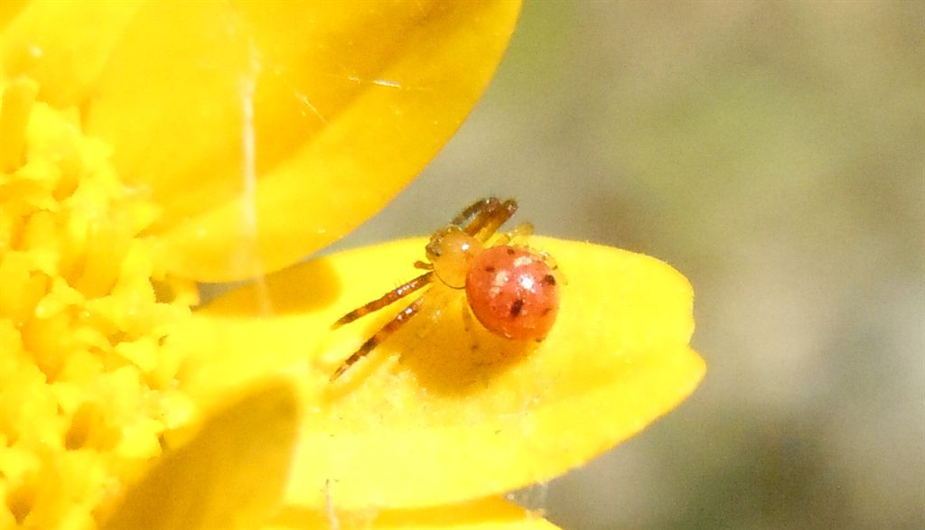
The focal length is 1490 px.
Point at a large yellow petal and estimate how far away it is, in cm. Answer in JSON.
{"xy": [452, 374], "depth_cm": 4.5}
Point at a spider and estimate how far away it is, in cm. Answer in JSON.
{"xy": [482, 276], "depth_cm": 4.5}
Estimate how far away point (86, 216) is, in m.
0.042
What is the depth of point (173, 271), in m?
0.045
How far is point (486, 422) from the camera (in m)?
0.044
